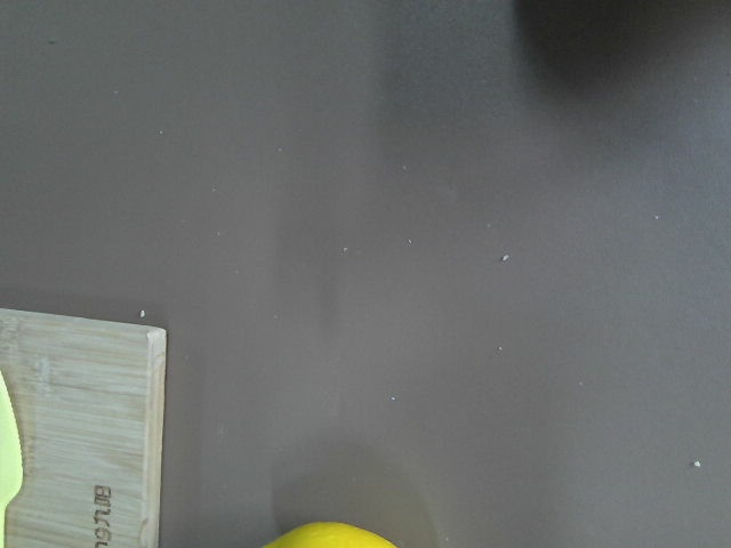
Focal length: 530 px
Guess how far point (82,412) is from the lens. about 28 centimetres
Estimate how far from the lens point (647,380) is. about 24 centimetres
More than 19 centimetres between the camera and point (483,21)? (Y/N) Y
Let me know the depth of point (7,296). about 31 centimetres
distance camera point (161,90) about 28 centimetres
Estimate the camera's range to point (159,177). about 29 centimetres
